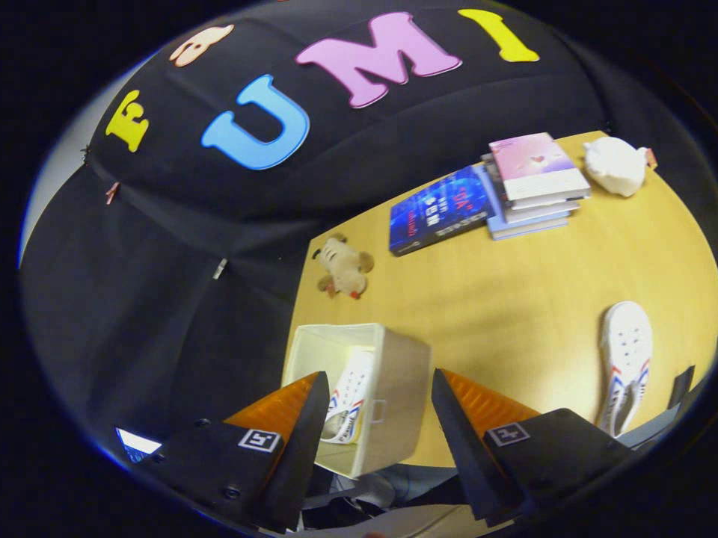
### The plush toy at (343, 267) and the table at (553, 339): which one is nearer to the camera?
the table

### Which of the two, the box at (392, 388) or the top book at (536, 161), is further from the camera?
the top book

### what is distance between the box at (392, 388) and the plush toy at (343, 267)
39.7 centimeters

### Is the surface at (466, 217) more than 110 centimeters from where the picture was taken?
nope

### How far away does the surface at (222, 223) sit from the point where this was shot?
98.3 centimeters

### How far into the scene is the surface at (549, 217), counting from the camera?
34.1 centimeters

